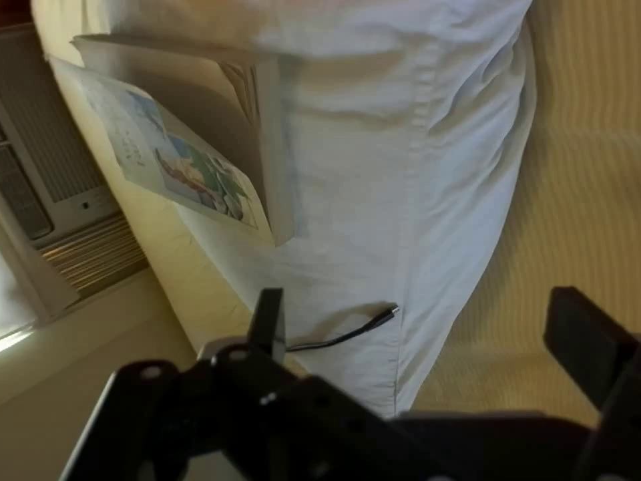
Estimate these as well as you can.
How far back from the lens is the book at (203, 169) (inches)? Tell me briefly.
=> The book at (203, 169) is at a depth of 14.7 inches.
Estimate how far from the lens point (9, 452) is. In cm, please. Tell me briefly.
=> Point (9, 452) appears at a camera distance of 111.4 centimeters.
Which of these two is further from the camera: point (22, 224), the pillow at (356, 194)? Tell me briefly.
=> Between point (22, 224) and the pillow at (356, 194), the more distant from the lens is point (22, 224).
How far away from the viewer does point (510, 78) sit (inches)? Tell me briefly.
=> Point (510, 78) sits 13.1 inches from the camera.
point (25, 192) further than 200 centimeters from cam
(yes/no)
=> No.
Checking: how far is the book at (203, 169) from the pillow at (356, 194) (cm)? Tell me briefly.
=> Going straight from the book at (203, 169) to the pillow at (356, 194) covers 12.0 centimeters.
